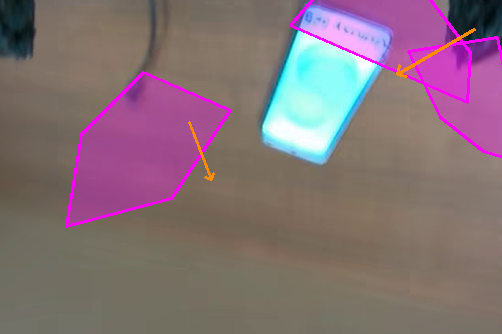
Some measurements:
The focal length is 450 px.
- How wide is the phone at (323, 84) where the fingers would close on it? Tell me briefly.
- It measures about 7.1 cm.
